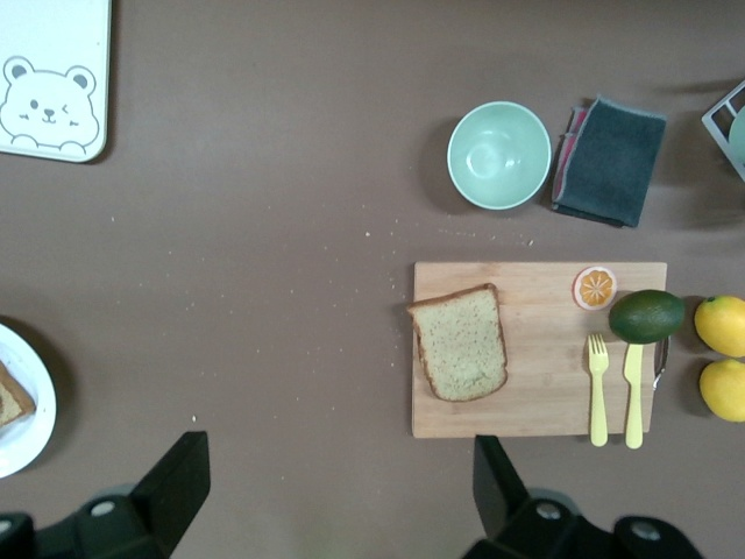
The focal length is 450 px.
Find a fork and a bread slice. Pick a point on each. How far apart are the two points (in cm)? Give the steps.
Fork: pixel (596, 344), depth ≈ 58.5 cm
Bread slice: pixel (456, 325), depth ≈ 56.3 cm
Gap in the image plane ≈ 18.9 cm
Depth gap = 58.5 - 56.3 = 2.2 cm
Straight-line distance = √(gap in the image plane² + depth gap²) = √(18.9² + 2.2²) = 19.0 cm
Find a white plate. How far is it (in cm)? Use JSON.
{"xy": [25, 437], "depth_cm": 57.9}
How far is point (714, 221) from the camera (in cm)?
58.3
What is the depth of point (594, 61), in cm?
54.9
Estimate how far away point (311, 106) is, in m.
0.549
